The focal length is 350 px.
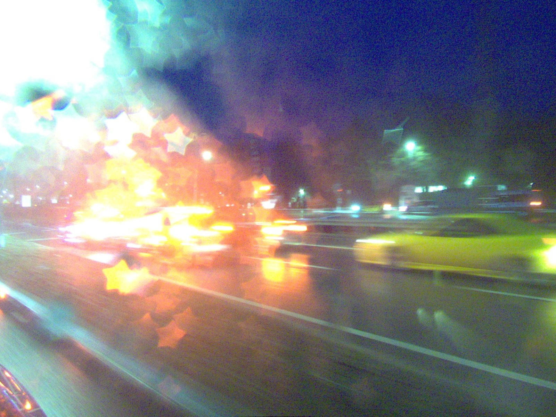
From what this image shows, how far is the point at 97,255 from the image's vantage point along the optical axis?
1115cm

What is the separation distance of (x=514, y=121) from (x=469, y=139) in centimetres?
605

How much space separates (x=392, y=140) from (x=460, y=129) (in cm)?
989

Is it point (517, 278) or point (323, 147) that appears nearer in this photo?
point (517, 278)

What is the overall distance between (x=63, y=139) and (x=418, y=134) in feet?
154

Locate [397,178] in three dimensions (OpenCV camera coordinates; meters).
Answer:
(19.08, -4.74, 55.11)

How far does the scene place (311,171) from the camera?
7572 centimetres

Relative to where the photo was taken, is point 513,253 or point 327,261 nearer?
point 513,253

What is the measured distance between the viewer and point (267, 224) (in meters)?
11.3

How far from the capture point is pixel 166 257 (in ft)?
29.7

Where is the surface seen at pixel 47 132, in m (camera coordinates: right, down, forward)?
(-13.47, -4.32, 20.36)

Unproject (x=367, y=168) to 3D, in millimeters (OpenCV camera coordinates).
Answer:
(14467, -6268, 55928)

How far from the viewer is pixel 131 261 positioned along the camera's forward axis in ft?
32.6

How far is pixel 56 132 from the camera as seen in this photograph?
2094 centimetres

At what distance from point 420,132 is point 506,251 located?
51.4 meters

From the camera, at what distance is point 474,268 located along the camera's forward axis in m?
6.68

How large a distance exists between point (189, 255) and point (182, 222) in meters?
0.83

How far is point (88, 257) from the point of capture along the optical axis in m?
11.0

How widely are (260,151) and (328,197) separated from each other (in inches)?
953

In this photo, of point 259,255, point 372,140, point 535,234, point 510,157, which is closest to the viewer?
point 535,234

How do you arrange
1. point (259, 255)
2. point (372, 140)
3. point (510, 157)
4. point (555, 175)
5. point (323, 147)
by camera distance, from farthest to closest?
point (323, 147), point (372, 140), point (510, 157), point (555, 175), point (259, 255)

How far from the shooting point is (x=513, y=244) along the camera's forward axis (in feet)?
20.5

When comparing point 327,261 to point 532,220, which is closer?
point 532,220
